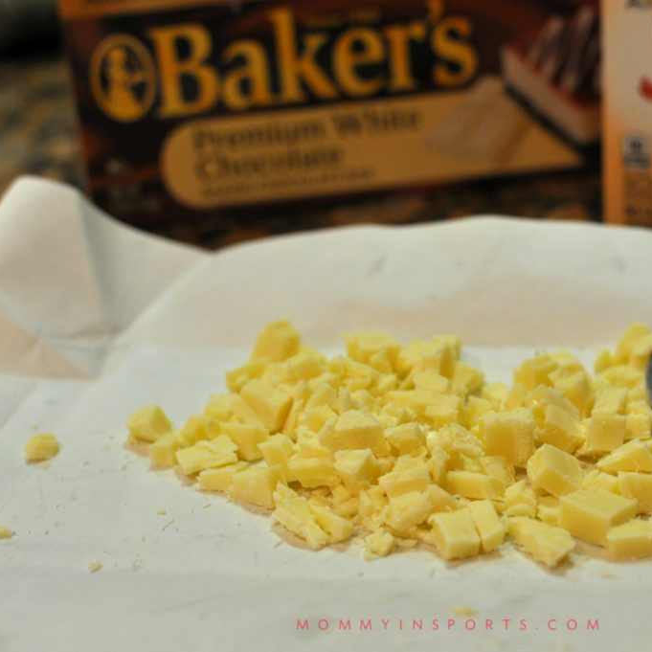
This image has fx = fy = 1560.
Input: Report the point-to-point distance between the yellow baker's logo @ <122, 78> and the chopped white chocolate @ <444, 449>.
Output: 15.9 cm.
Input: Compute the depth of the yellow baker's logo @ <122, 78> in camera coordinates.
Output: 39.7 cm.
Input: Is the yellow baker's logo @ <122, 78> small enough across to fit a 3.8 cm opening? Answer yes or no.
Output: Yes.
